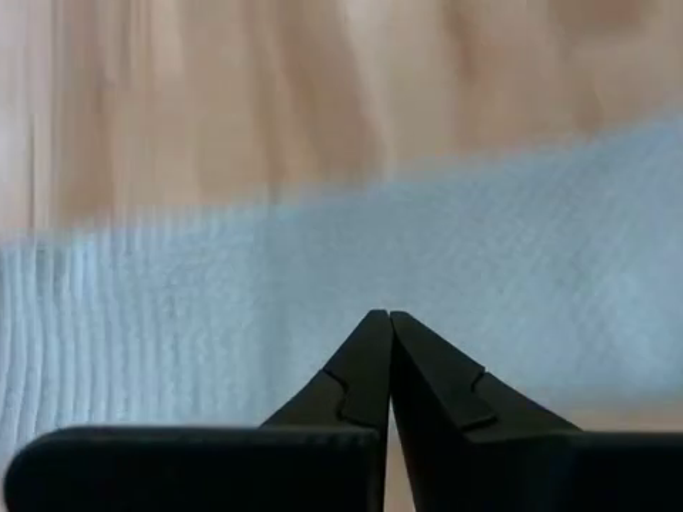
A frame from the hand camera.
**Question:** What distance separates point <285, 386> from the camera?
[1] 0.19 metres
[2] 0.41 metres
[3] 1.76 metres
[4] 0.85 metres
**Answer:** [1] 0.19 metres

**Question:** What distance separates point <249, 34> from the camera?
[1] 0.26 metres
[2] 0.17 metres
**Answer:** [1] 0.26 metres

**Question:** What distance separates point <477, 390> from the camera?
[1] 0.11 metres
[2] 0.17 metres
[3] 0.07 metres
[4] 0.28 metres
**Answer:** [3] 0.07 metres

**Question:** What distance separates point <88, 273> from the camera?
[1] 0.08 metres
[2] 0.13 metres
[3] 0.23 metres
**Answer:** [3] 0.23 metres

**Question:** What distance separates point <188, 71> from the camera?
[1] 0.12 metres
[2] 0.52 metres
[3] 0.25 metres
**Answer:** [3] 0.25 metres

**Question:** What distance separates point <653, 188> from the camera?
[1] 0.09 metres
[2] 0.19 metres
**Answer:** [2] 0.19 metres

